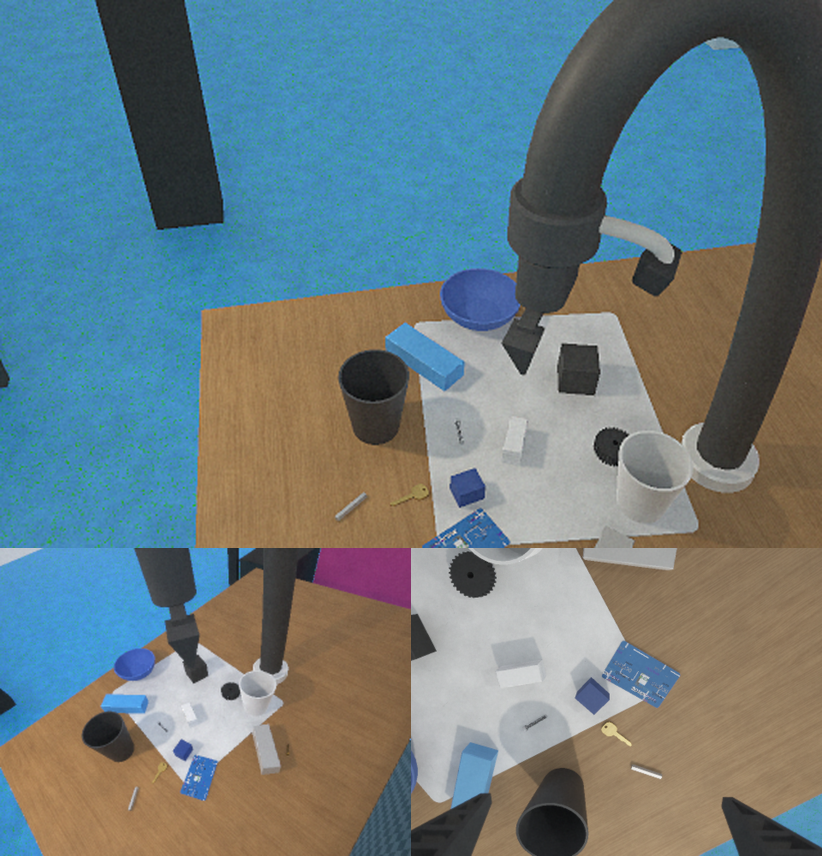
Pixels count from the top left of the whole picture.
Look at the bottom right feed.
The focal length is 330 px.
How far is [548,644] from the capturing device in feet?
1.33

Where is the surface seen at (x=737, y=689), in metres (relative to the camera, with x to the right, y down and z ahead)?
(0.155, -0.017, 0.431)

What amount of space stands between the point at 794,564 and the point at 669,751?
0.885 ft

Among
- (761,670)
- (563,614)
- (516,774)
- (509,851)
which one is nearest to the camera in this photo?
(563,614)

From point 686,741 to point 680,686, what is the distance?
7.9cm

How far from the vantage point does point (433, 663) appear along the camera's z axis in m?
0.41

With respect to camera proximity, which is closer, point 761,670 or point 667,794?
point 761,670

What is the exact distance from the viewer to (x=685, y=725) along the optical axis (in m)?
0.45

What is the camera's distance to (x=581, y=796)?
16.67 inches

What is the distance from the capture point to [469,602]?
0.39 m

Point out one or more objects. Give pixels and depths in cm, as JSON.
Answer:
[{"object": "card", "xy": [640, 674], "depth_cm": 42.0}, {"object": "bolt", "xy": [535, 723], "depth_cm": 43.4}, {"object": "block", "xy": [592, 696], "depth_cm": 40.2}, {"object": "key", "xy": [612, 731], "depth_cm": 44.5}, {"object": "cup", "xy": [555, 821], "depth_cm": 45.1}, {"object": "gear", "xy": [466, 578], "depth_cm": 36.3}]

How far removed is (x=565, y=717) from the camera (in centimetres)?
43.8

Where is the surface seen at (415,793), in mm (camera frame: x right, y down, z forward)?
(-297, 135, 477)

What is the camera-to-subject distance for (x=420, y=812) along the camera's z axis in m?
0.49

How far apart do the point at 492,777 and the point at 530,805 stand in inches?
4.44

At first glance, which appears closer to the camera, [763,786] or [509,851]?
[763,786]

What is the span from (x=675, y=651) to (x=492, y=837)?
39.2cm

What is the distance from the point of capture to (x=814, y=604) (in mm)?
398
